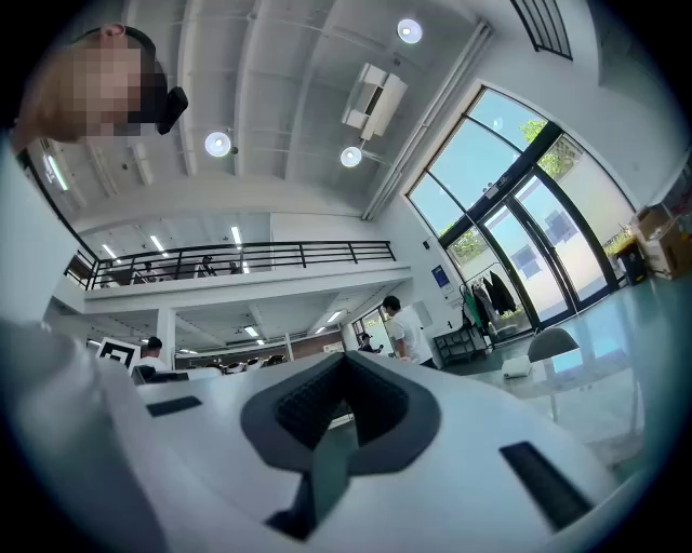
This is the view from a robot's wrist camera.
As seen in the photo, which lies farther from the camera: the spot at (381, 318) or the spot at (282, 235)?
The spot at (381, 318)
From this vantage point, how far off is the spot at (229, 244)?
Approx. 3.09 metres
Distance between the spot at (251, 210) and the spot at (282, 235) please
Approx. 1.27 metres
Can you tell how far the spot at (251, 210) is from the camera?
Approx. 3.99 metres
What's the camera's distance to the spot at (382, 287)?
Approx. 5.45 metres
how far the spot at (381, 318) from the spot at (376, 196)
Approx. 4.52 metres
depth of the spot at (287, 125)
Approx. 3.45 metres
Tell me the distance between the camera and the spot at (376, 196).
Approx. 4.73 metres
